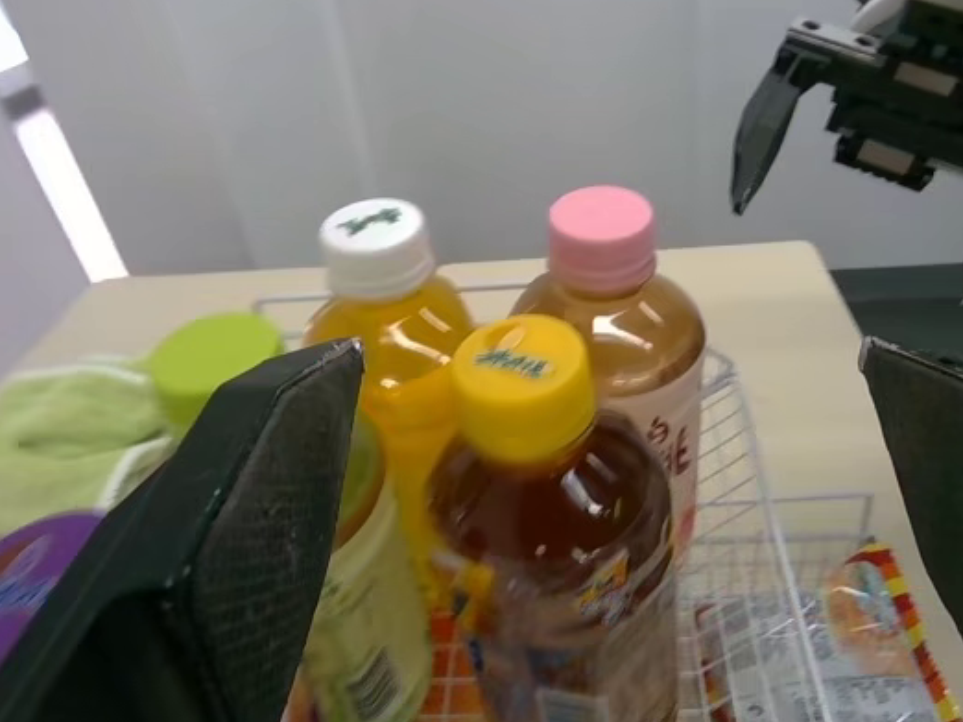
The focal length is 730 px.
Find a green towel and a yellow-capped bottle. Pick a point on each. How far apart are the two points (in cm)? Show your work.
Green towel: pixel (67, 436), depth: about 50.3 cm
Yellow-capped bottle: pixel (552, 510), depth: about 16.4 cm
Difference in the image plane: about 34.5 cm
Depth difference = 50.3 - 16.4 = 33.9 cm
Distance = sqrt(difference in the image plane^2 + depth difference^2) = sqrt(34.5^2 + 33.9^2) = 48.4 cm
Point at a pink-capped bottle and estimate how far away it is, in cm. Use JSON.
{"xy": [642, 327], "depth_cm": 22.3}
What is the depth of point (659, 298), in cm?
22.7
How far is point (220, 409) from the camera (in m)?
0.07
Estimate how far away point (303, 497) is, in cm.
7.6
